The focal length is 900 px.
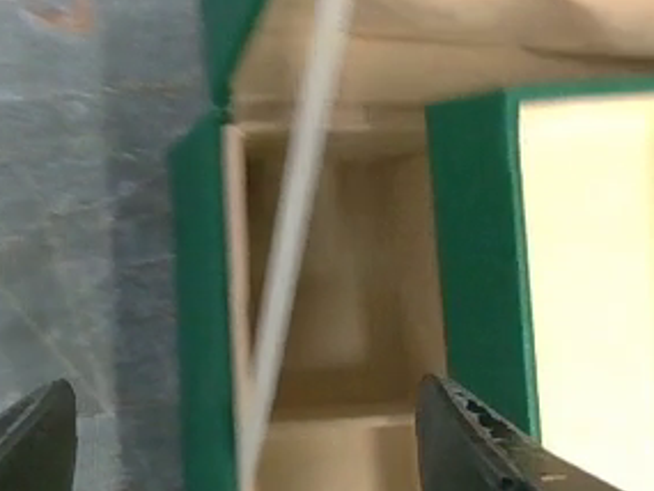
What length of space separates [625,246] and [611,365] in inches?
0.98

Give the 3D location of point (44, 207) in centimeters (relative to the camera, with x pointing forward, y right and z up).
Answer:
(26.3, -8.4, 1.1)

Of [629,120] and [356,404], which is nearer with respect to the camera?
[629,120]

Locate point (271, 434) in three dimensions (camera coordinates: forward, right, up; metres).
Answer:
(0.276, -0.017, -0.059)

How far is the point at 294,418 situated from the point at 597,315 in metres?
0.120

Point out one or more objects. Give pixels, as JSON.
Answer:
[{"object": "thin pale strap", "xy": [299, 152]}]

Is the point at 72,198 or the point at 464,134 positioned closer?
the point at 464,134

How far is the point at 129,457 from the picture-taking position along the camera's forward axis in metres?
0.267

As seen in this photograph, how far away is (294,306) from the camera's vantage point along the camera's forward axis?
28.3 cm

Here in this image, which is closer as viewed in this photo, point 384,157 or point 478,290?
point 478,290

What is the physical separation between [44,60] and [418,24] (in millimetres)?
114

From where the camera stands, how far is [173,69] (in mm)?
279

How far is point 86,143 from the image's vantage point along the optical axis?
269 millimetres

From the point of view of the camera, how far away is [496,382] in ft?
0.556

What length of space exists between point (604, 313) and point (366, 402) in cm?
11.7

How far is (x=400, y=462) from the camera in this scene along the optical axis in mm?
293

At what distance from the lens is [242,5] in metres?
0.193

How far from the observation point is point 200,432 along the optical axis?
24.9 centimetres
